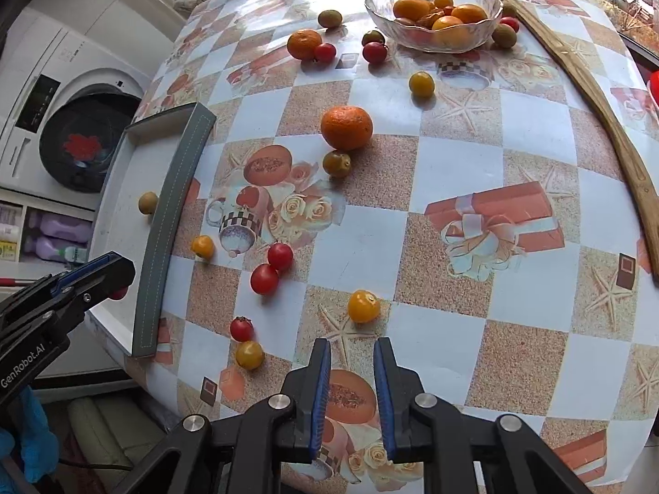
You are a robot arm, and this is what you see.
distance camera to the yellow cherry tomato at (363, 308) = 183 millimetres
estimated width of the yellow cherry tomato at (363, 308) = 21 millimetres
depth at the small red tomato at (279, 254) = 204 millimetres
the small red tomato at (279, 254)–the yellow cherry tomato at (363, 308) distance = 74 millimetres
